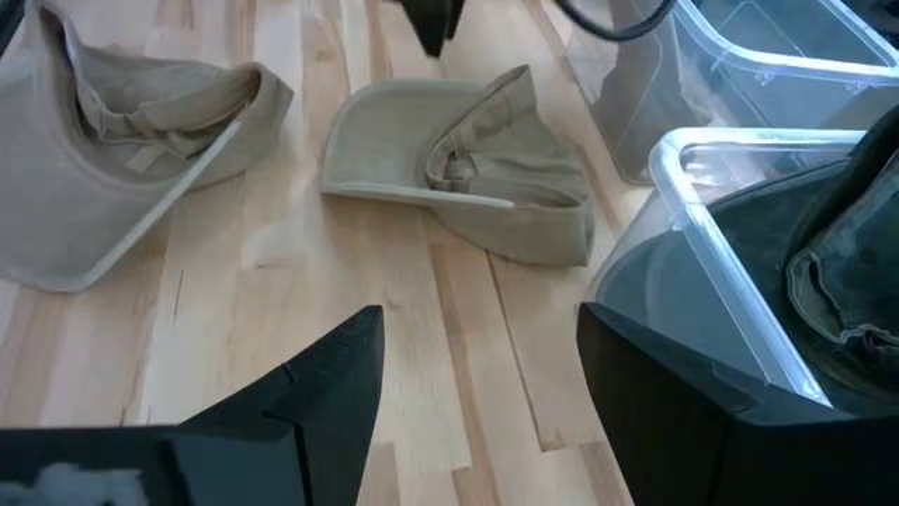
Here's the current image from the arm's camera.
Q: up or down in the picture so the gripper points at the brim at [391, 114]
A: up
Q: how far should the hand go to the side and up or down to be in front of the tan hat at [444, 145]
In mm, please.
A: 13 to the left, 4 up
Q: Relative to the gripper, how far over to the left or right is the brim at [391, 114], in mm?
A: 58 to the left
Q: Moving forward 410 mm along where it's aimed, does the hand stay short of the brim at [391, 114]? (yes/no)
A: No.
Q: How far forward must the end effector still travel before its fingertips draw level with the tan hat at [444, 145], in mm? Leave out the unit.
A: 295
